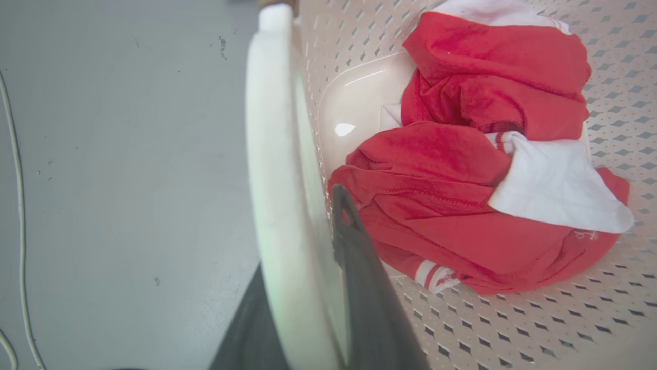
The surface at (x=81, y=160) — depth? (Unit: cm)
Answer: About 42.3 cm from the camera.
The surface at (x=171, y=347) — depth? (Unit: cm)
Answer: About 35.3 cm from the camera.
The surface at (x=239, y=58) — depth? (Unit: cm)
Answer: About 43.6 cm from the camera.
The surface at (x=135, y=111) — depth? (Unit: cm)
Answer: About 42.9 cm from the camera.
